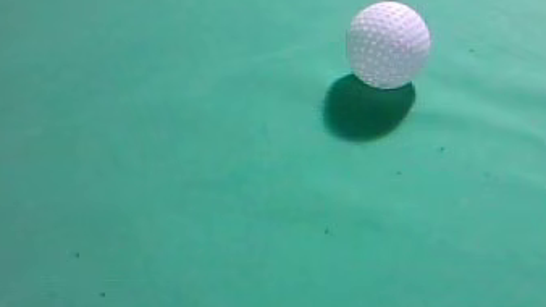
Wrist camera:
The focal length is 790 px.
The width across the white dimpled ball at (x=386, y=37) works out to 38 millimetres.
Seen from the camera, the white dimpled ball at (x=386, y=37) lies at a depth of 357 millimetres.
